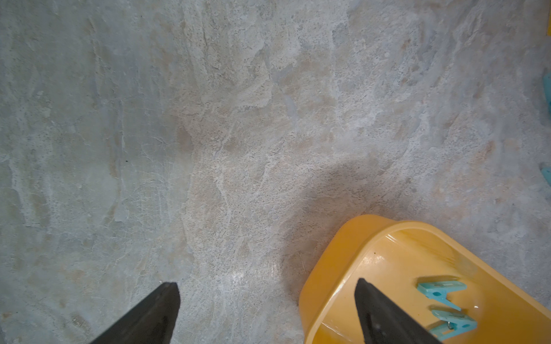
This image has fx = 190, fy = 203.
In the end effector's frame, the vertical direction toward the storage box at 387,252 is down.
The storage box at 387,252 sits 220 mm from the camera.
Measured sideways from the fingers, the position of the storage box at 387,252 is 135 mm right.
